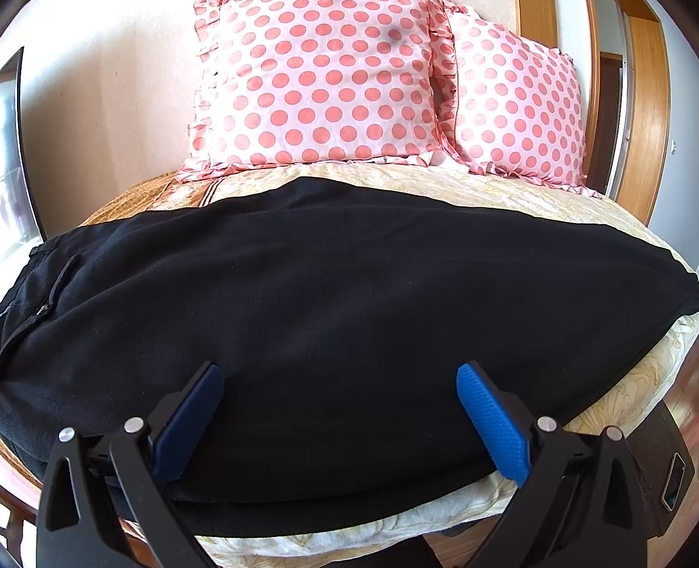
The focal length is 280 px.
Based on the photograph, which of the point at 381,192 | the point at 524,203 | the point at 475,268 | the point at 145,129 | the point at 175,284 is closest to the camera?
the point at 175,284

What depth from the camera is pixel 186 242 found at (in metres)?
0.17

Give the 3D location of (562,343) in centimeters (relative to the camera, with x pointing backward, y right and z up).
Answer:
(-12.0, 11.7, -3.2)

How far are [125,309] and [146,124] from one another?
57.3 cm

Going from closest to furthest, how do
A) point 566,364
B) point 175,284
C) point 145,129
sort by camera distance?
point 566,364, point 175,284, point 145,129

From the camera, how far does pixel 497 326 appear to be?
12.9cm

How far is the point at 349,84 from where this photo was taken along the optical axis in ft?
1.23

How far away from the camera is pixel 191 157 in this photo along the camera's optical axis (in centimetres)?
43.3

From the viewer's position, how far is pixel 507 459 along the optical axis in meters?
0.06

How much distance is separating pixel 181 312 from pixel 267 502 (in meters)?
0.10

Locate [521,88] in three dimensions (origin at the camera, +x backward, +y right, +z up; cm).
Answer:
(-37.2, 33.7, 37.9)

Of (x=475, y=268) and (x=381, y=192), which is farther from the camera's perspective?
(x=381, y=192)

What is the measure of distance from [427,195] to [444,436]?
280mm

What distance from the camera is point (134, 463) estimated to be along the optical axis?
0.140 ft

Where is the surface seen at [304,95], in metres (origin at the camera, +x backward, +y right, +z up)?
(-0.370, -0.069, 0.297)

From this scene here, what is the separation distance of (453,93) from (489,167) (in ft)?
0.59

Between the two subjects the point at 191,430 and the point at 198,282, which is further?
the point at 198,282

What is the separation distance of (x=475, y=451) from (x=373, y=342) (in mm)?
62

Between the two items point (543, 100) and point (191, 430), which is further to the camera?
point (543, 100)

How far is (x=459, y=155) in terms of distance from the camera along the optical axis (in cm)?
48.1

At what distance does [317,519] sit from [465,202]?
0.33 metres

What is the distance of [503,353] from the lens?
0.12m

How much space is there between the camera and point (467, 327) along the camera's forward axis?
0.420 feet
